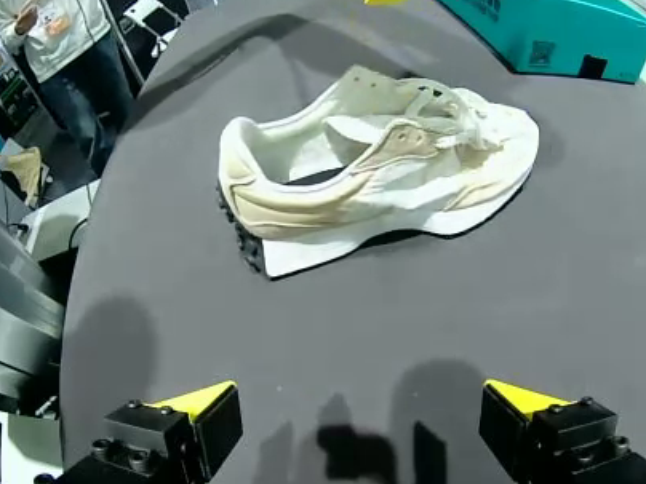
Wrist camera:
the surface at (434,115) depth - 0.257m
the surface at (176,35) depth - 0.680m
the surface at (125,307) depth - 0.292m
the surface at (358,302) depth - 0.258m
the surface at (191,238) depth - 0.319m
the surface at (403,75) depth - 0.413m
